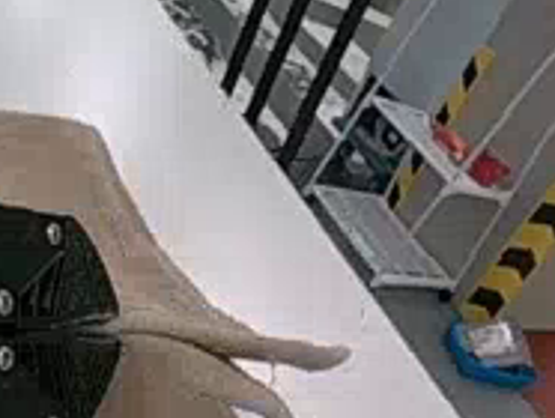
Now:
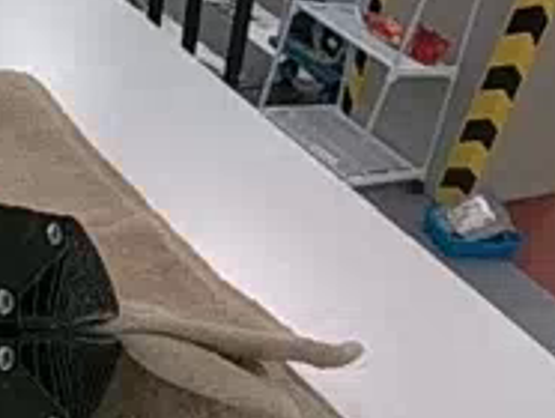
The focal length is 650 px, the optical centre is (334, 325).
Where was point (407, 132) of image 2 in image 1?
[448, 243]
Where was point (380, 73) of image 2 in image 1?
[436, 184]
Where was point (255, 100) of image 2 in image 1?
[304, 173]
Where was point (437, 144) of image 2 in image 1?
[474, 260]
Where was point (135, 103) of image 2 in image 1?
[229, 238]
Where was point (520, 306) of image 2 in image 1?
out of view
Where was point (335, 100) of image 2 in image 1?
[383, 191]
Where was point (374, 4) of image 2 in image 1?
[442, 115]
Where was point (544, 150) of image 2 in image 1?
out of view
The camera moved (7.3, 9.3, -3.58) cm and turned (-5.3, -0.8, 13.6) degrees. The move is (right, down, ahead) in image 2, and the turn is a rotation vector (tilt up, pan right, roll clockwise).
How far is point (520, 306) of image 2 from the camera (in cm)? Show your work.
Same point in image 1: out of view, so can't triangulate
Depth by eye ≈ 207.7 cm
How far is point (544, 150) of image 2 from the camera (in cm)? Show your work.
Same point in image 1: out of view, so can't triangulate
Depth by eye ≈ 260.5 cm
